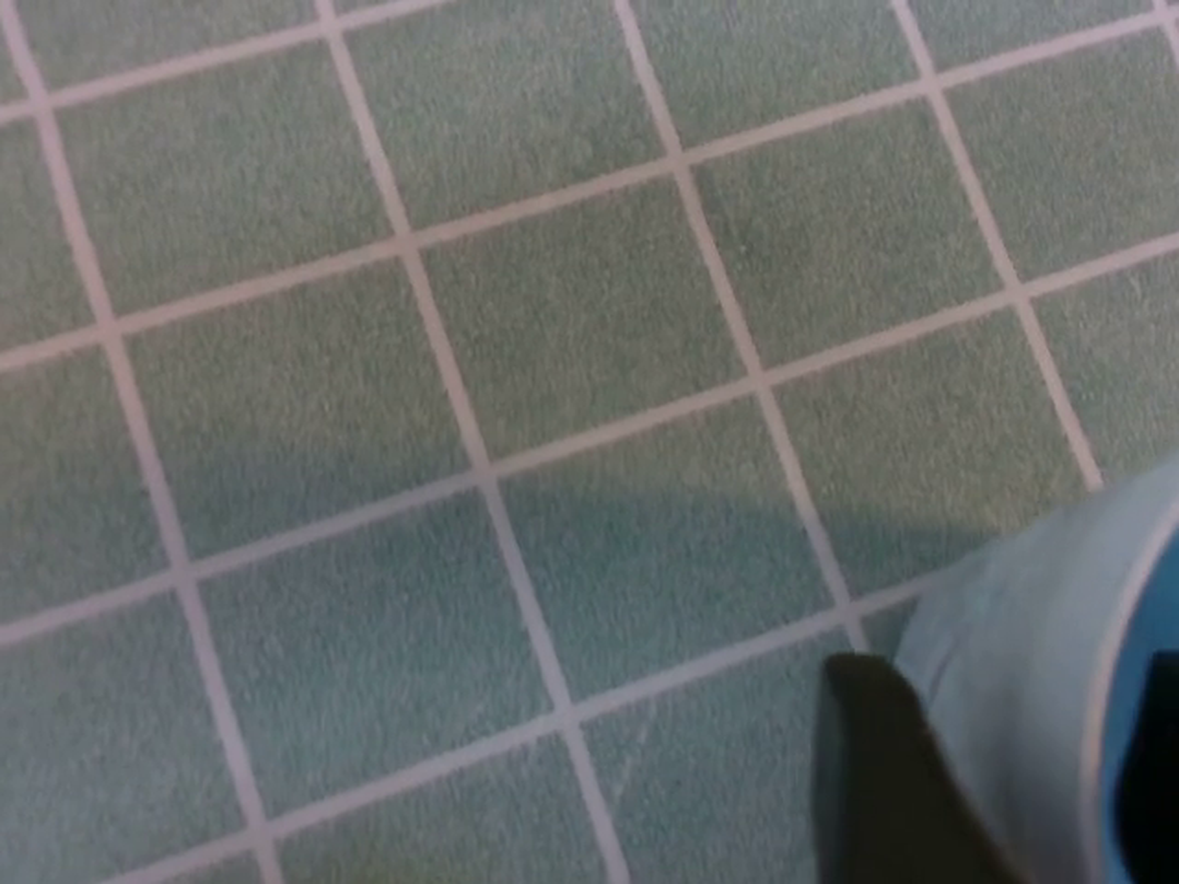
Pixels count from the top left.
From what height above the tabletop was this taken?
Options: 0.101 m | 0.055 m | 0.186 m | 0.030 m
0.186 m
